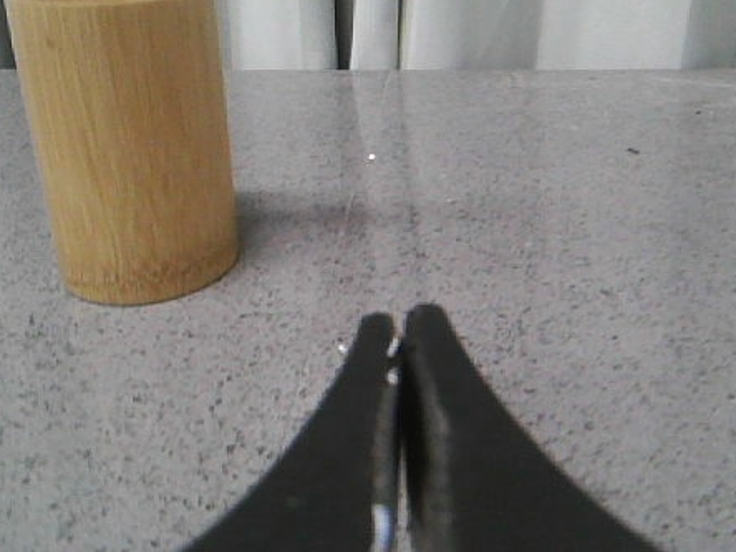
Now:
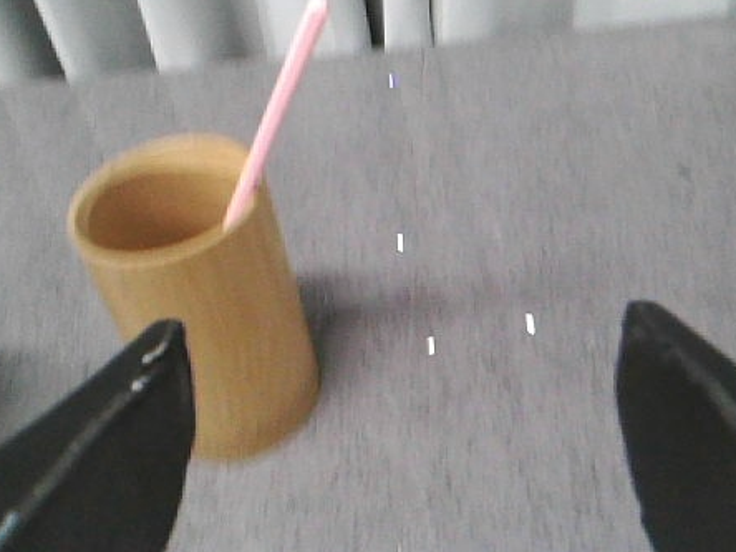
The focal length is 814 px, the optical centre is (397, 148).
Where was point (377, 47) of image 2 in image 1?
[342, 69]
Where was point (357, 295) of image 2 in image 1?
[290, 206]
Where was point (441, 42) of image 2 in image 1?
[406, 67]
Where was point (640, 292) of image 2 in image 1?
[582, 217]
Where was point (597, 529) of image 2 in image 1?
[521, 365]
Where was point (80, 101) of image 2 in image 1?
hidden
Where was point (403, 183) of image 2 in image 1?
[352, 144]
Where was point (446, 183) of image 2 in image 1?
[396, 147]
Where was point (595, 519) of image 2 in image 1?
[520, 358]
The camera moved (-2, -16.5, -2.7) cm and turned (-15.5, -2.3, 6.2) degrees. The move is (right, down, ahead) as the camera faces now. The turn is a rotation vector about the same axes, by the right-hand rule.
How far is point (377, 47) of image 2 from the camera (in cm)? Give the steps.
Match in image 1: (342, 69)
Lens distortion: small
Corrected for the turn = (342, 69) rotated by (15.5, 2.3, -6.2) degrees = (351, -159)
Shift in y = -159 − 47 = -206 px
Pixels from centre = -159 − 148 = -307 px
Depth = (focal length × move down − pixels from centre × move ahead) / shift = (814 × (-16.5) − (-307) × (-2.7)) / (-206) = (-13431 − 828.9) / (-206) = -14259.9 / (-206) = 69.2 cm
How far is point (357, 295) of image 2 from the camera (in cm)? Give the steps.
Match in image 1: (290, 206)
Lens distortion: small
Corrected for the turn = (290, 206) rotated by (15.5, 2.3, -6.2) degrees = (317, -6)
Shift in y = -6 − 295 = -301 px
Pixels from centre = -6 − 148 = -154 px
Depth = (focal length × move down − pixels from centre × move ahead) / shift = (814 × (-16.5) − (-154) × (-2.7)) / (-301) = (-13431 − 415.8) / (-301) = -13846.8 / (-301) = 46.0 cm
